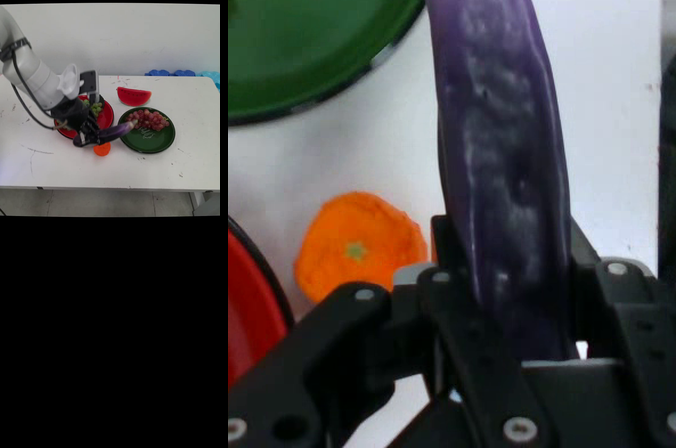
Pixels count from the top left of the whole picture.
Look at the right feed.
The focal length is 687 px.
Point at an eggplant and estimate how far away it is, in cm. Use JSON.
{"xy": [502, 163], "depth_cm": 16.1}
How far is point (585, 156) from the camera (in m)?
0.341
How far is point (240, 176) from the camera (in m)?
0.345
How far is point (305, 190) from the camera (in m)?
0.343
